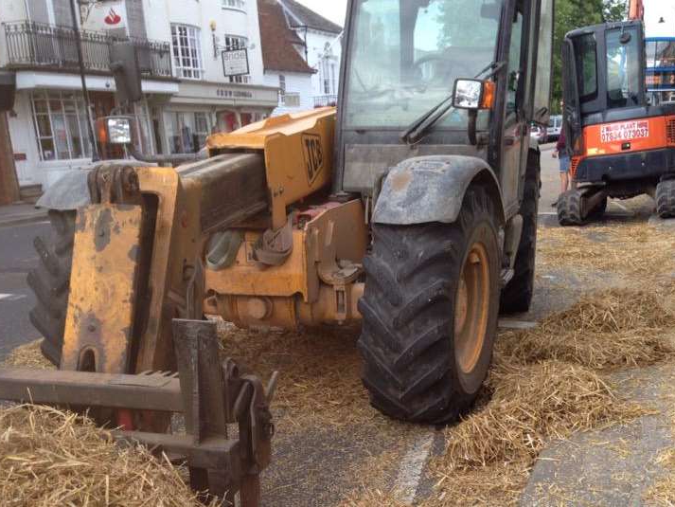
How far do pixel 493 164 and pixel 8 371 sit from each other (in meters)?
2.98

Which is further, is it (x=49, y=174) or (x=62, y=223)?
(x=49, y=174)

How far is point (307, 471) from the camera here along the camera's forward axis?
131 inches

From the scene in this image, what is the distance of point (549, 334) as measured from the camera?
4790mm

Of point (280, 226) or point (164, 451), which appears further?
point (280, 226)

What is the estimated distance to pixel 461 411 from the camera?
3.58 meters

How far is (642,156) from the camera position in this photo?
10.1 m

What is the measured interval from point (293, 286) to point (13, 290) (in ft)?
17.7

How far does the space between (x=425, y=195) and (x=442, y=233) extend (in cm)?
20

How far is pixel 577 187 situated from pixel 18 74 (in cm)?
1650

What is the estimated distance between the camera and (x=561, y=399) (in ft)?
11.2

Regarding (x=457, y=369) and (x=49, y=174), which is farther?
(x=49, y=174)

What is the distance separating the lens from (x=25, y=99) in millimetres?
20890

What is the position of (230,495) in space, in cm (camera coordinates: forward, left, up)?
(225, 35, -78)

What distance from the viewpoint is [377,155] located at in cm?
425

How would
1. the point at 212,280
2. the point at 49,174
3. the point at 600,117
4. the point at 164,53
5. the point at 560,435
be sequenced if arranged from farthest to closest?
the point at 164,53
the point at 49,174
the point at 600,117
the point at 212,280
the point at 560,435

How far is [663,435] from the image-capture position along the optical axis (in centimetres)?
314

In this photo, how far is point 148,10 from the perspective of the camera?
1004 inches

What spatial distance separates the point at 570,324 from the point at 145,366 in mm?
3432

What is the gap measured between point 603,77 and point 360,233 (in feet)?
25.5

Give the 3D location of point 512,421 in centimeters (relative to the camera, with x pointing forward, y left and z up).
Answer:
(331, -83, -80)

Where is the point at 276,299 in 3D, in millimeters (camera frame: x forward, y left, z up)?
(3864, 336, -257)

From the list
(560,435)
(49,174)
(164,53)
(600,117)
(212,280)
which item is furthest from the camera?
(164,53)
